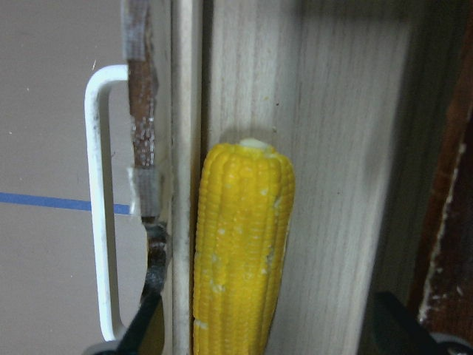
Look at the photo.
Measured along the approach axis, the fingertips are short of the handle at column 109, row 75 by 19mm.
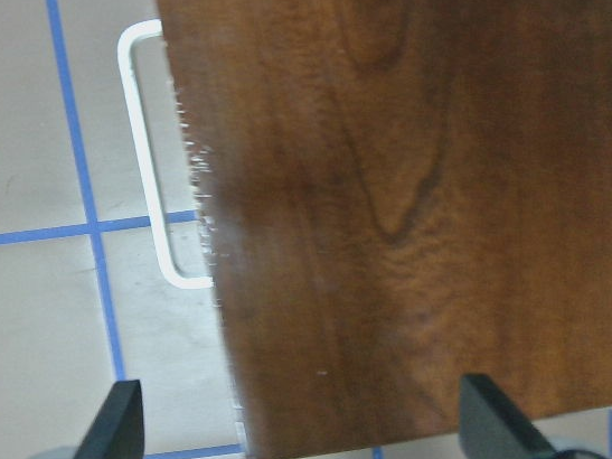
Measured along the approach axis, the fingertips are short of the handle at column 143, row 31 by 169mm.
